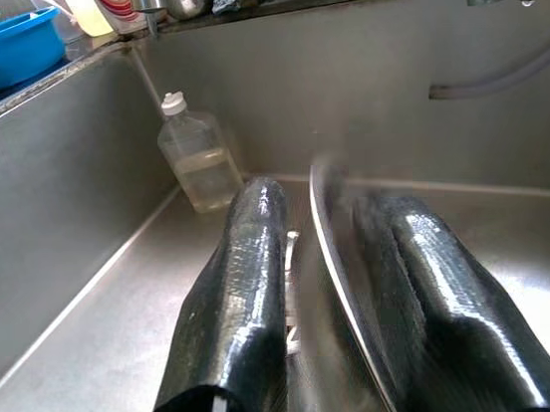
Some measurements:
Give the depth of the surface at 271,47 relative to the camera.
43.7 centimeters.
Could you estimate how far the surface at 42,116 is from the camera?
44.3 centimeters.
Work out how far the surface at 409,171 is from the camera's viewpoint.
45.8 centimeters.
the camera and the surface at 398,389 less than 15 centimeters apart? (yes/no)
Yes.
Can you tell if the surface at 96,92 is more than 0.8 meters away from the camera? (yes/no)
No.
